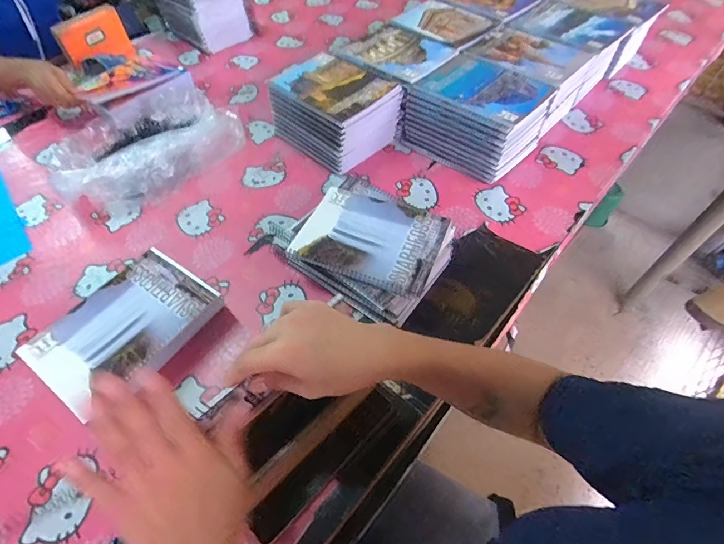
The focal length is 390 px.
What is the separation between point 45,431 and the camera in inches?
18.26

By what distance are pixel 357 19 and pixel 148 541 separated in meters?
1.273

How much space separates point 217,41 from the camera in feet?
3.414

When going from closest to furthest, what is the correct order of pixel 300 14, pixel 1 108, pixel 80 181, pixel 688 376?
pixel 80 181 < pixel 1 108 < pixel 300 14 < pixel 688 376

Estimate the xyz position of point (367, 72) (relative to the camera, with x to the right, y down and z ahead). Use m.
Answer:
(0.009, -0.377, 0.731)

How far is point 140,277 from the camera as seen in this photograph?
21.02 inches

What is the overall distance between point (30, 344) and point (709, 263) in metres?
2.432

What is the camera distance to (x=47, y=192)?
2.395 ft

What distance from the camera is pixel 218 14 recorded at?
1.006m

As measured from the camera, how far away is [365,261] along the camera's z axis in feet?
1.767

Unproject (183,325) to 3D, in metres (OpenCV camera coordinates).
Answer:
(-0.227, 0.068, 0.491)

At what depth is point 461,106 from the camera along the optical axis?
662 mm

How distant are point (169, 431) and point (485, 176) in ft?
2.074

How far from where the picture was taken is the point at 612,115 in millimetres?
865

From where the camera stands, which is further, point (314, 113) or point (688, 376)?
point (688, 376)

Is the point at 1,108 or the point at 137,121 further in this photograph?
the point at 1,108

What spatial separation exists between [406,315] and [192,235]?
0.390m

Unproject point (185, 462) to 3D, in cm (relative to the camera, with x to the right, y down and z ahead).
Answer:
(-13.4, 14.4, 29.2)

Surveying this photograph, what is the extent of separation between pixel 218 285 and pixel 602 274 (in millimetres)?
1710

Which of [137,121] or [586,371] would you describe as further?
[586,371]

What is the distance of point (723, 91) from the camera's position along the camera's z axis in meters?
1.718

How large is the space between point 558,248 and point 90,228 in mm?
789

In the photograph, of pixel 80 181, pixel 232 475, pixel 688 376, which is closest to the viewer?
pixel 232 475
